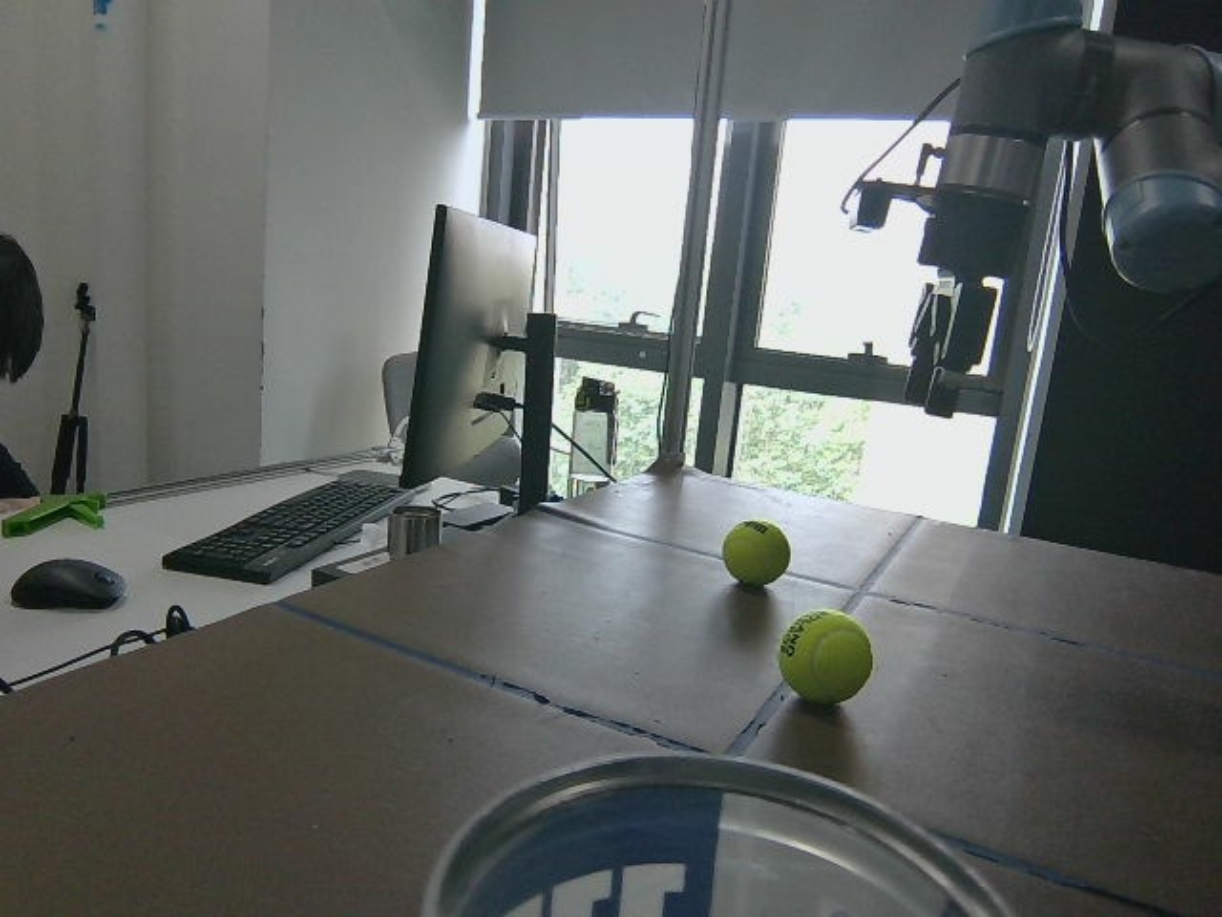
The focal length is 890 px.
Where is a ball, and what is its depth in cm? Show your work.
Location: (825, 654)
Edge pixels: (793, 623), (858, 688)
Size in the image = sqrt((858 - 793)**2 + (688 - 623)**2) = 92 px
True size ~ 6.3 cm
Depth = focal length * true size / size in the image = 890 * 6.3 / 92 = 60.9 cm
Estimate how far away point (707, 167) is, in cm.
130.6
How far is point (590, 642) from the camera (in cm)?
71.7
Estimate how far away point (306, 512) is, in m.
1.273
